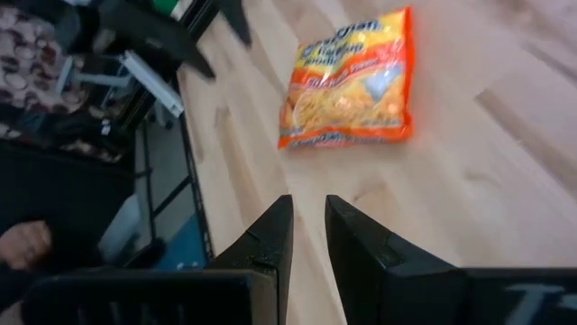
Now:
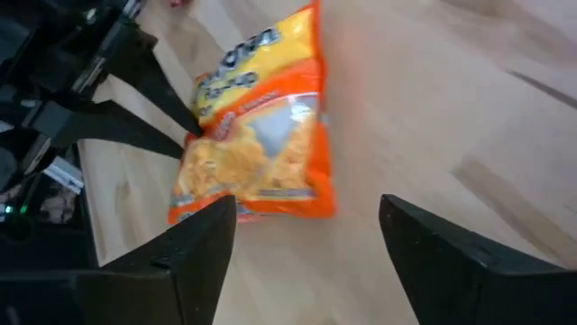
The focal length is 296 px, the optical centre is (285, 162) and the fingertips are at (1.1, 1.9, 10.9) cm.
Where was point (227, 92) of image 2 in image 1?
[340, 53]
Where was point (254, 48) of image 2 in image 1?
[362, 30]
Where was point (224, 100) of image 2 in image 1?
[337, 59]
